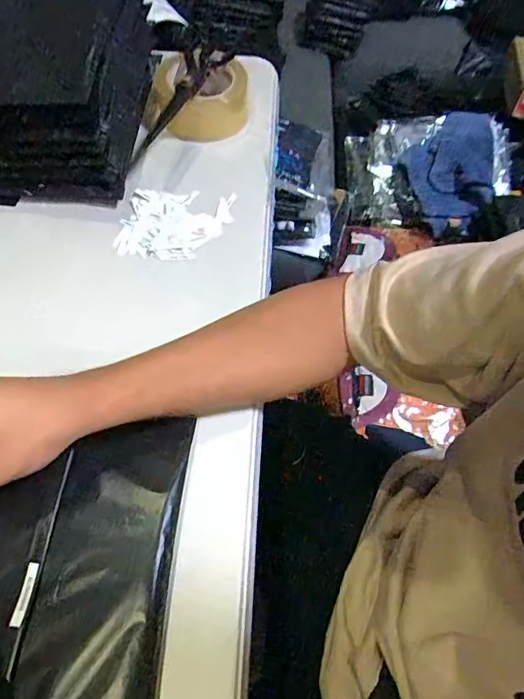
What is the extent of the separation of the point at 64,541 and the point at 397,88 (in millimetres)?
1331

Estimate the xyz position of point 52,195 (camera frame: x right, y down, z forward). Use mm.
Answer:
(-234, -172, 560)

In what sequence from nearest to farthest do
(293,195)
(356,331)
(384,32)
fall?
(356,331), (293,195), (384,32)

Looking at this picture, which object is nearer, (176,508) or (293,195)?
(176,508)

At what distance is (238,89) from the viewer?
603 mm

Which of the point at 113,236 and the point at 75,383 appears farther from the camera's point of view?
the point at 113,236

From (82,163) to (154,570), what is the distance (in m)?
0.41

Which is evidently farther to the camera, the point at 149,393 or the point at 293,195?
the point at 293,195

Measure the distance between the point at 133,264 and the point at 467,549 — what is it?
0.41 meters

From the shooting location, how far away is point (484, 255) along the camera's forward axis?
351 millimetres

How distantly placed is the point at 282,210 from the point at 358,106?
0.60m

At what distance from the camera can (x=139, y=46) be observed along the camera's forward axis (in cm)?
62.1

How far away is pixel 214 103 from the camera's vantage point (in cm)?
59.5

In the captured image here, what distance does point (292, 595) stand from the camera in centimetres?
55.6

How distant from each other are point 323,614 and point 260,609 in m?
0.07

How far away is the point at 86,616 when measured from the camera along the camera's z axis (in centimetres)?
33.6

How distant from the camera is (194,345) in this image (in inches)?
15.70

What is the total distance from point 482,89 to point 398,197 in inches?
25.48

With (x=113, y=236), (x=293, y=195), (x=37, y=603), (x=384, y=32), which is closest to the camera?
(x=37, y=603)

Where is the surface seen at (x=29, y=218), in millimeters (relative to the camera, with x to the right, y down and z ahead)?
(-256, -143, 549)

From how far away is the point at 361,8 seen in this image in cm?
119.8

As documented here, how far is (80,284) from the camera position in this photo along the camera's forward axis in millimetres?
526

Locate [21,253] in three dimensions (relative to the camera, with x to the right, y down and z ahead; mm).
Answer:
(-256, -101, 532)
